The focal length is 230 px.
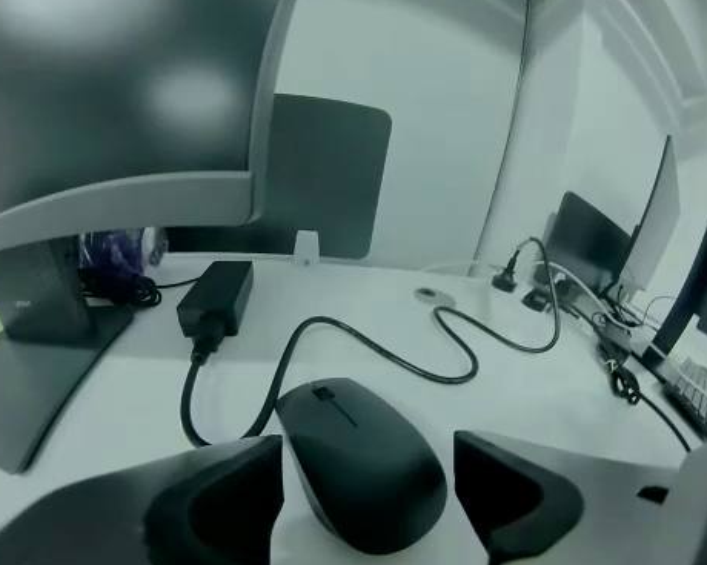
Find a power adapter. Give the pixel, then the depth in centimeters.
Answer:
(217, 297), 19.9 centimeters

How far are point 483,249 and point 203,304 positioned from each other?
2.518 ft

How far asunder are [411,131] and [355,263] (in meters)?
0.39

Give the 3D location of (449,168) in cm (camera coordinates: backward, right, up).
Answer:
(-60.6, 26.2, 33.1)

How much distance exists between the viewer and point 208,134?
58 mm

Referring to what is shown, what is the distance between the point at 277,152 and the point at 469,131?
55.5 cm

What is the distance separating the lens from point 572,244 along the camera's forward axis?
0.45m

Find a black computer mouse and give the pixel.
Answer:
[358,464]

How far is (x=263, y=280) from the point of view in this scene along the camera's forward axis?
30.6 cm

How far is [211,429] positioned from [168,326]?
132 mm

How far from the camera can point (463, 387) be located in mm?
164

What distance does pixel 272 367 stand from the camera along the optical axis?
16.4 cm

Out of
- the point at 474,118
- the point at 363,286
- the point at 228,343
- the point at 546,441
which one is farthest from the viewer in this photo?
the point at 474,118

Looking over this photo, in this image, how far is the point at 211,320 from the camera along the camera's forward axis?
0.17m

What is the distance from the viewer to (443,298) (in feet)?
1.10

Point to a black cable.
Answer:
(388, 347)

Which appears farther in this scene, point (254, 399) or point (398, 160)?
point (398, 160)

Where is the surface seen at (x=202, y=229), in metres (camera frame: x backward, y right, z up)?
(-0.330, -0.231, 0.087)

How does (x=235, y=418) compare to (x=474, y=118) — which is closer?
(x=235, y=418)

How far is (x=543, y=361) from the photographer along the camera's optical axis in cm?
20.9
